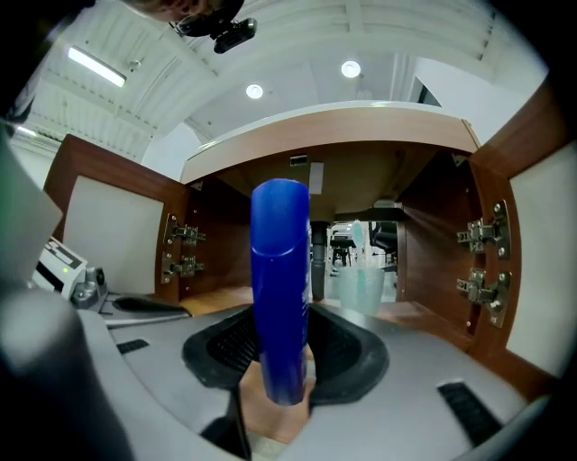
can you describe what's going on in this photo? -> a gripper is holding a tall blue container upright in front of an open wooden cabinet. a translucent cup with something standing in it sits inside, and through a gap at the back you can see more of the room. overhead there's a white ceiling with bright lights.
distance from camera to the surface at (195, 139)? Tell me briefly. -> 114.6 inches, roughly.
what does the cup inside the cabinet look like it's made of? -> it looks like translucent plastic.
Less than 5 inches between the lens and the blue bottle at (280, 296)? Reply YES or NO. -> YES
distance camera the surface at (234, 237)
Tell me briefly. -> 17.6 inches, roughly.
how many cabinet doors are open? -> two doors
